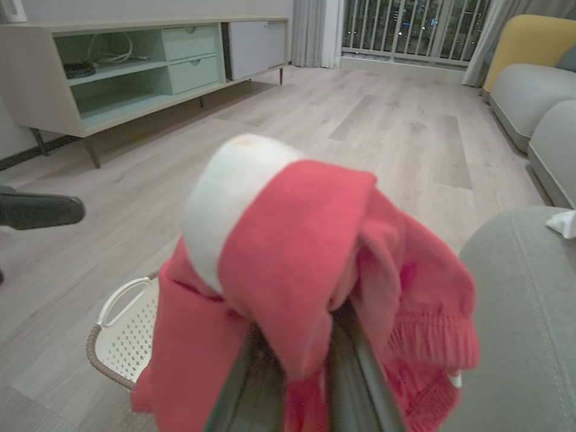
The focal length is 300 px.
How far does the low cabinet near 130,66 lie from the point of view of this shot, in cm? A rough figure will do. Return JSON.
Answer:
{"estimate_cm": 133}
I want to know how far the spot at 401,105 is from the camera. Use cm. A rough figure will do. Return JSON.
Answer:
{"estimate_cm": 235}
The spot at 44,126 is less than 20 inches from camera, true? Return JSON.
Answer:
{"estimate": false}
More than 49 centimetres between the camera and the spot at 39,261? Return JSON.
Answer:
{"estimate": true}
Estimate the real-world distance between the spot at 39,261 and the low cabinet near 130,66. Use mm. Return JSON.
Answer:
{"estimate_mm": 920}
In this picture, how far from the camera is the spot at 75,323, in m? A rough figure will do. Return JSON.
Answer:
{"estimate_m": 0.69}
